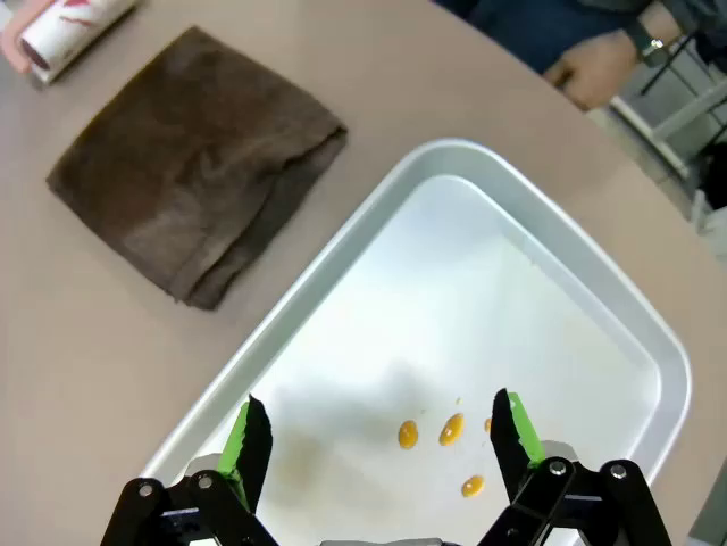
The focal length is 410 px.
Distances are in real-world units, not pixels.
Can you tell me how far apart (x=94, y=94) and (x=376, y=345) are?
28.8 centimetres

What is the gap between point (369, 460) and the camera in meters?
0.238

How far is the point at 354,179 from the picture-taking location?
0.268 metres

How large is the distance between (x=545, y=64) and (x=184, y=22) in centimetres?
44.5

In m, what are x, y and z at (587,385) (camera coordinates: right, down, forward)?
(0.164, 0.074, 0.267)

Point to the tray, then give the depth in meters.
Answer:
(500,284), 0.269 meters

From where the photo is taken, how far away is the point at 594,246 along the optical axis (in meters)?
0.261

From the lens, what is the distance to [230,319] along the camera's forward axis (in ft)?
0.798

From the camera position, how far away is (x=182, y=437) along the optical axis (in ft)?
0.661

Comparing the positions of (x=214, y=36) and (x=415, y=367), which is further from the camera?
(x=214, y=36)

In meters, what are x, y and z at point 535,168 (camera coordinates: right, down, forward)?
(0.131, -0.087, 0.289)

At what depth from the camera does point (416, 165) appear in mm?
252

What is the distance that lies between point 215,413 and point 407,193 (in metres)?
0.179

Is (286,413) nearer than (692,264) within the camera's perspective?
Yes

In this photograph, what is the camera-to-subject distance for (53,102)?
0.248 meters

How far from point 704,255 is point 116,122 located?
1.714 ft

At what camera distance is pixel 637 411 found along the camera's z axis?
0.268 m

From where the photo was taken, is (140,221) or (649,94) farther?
(649,94)
